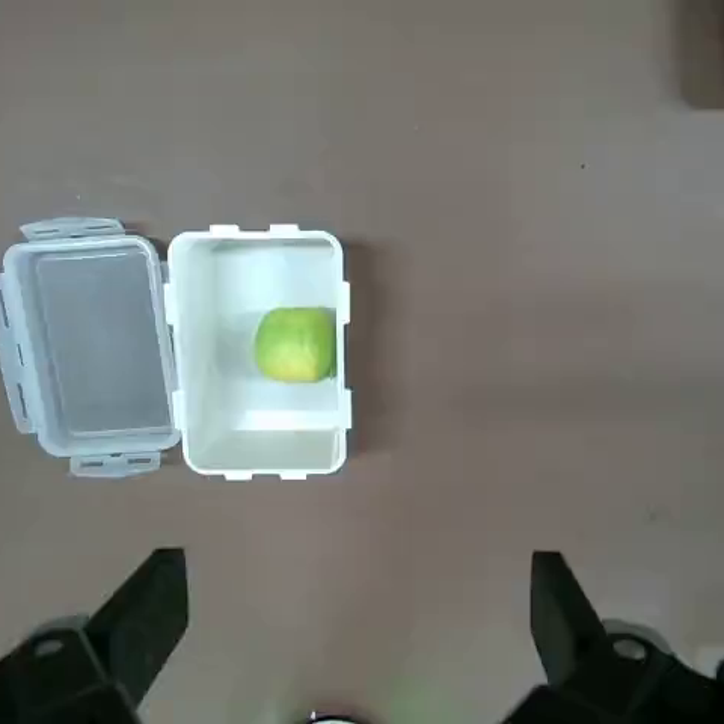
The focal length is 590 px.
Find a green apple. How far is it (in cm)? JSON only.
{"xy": [296, 343], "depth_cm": 53.2}
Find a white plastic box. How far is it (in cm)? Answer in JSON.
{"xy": [258, 451], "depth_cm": 58.2}
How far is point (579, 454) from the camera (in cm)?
64.8
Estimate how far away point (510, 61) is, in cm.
56.6
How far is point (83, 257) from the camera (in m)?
0.593
